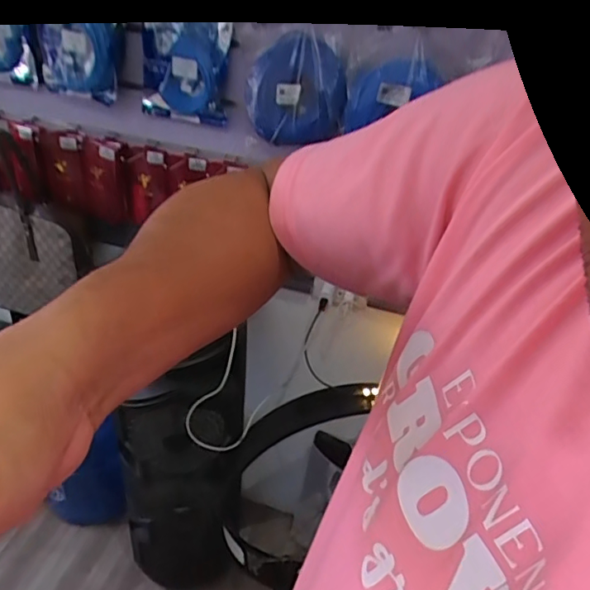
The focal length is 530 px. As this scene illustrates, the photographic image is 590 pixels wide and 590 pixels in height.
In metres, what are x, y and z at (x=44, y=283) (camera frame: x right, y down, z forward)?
(-0.538, -0.026, 1.127)

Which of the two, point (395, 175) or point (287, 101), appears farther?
point (287, 101)

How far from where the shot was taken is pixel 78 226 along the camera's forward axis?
1.080 m

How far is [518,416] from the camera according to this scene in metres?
0.200

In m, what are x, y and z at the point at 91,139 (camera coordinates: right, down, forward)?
(-0.401, -0.307, 1.035)

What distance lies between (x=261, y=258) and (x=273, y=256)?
14mm

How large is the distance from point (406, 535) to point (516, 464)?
0.064 metres

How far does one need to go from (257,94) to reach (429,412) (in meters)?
0.791

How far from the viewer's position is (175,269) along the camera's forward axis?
0.900 ft

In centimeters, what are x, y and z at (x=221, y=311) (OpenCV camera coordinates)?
(-4.4, 1.0, 31.9)

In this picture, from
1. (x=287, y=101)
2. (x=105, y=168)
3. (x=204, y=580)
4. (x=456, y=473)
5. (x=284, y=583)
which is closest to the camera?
(x=456, y=473)

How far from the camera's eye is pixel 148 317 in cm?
24.4

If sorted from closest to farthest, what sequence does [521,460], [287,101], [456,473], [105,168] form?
[521,460]
[456,473]
[287,101]
[105,168]

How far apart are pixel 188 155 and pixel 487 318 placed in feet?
2.893

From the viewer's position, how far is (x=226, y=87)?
98.7 centimetres

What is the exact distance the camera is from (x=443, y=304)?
26.0 centimetres

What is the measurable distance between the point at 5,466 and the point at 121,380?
84mm

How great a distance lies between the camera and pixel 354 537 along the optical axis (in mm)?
271

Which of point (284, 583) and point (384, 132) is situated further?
point (284, 583)

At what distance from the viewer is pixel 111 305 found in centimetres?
22.5

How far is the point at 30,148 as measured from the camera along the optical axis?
39.24 inches

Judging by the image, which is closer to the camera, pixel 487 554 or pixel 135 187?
pixel 487 554

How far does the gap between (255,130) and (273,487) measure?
1.064 meters
